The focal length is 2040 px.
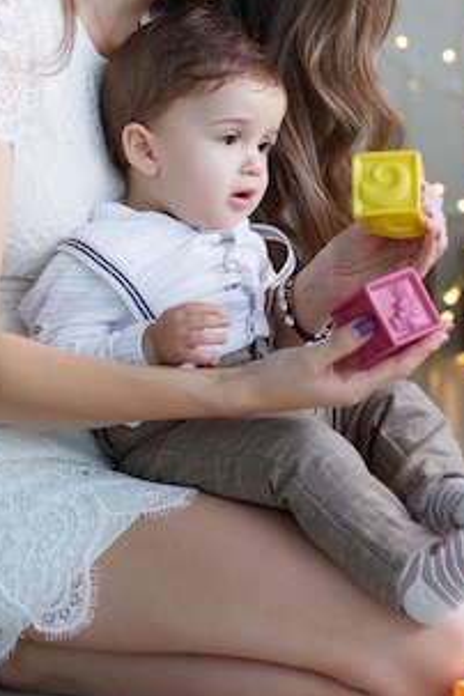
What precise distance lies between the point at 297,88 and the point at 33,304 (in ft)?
1.38

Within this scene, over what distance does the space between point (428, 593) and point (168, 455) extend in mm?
328

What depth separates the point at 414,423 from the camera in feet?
7.10

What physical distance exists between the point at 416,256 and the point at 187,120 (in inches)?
11.1

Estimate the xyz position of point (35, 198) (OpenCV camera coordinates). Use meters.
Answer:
(-0.20, -0.15, 2.10)

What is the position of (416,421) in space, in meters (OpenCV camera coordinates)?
(0.20, 0.08, 2.17)

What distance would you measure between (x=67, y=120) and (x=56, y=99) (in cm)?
3

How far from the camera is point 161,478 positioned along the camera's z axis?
6.95 ft

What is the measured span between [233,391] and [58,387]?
172 mm

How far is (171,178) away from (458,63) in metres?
2.74

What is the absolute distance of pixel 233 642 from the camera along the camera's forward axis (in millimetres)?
1998

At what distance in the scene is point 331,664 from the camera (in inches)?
78.2

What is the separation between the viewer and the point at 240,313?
214 cm

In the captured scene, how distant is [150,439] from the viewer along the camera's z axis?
214 cm

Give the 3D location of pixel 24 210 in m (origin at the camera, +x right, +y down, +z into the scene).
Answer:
(-0.22, -0.14, 2.11)

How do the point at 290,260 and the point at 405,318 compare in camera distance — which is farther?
the point at 290,260

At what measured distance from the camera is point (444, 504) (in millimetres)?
1991

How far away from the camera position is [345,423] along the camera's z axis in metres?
2.20

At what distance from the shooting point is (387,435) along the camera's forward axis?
2.15 meters
